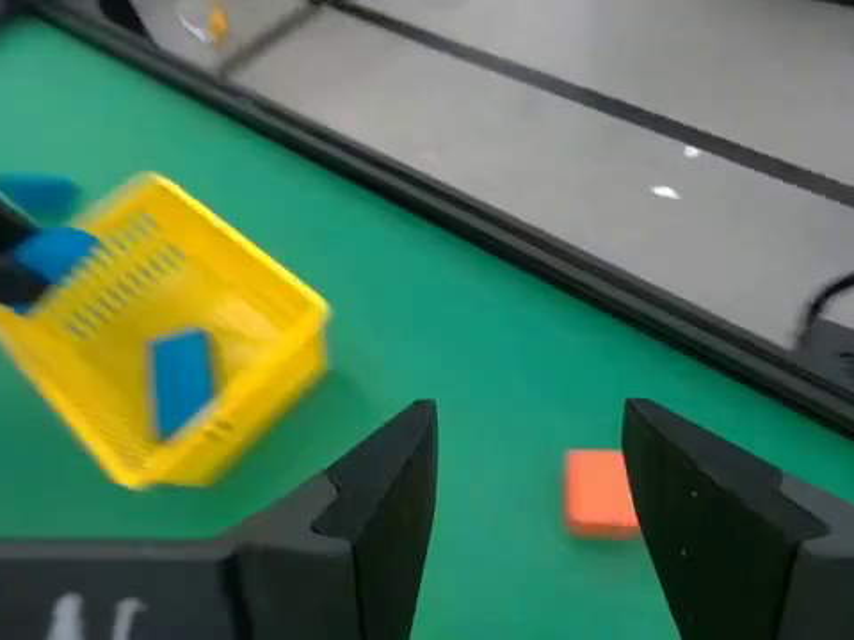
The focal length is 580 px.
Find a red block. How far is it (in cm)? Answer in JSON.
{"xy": [600, 493], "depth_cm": 24.3}
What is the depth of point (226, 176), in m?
0.406
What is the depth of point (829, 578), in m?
0.053
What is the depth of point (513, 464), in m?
0.283
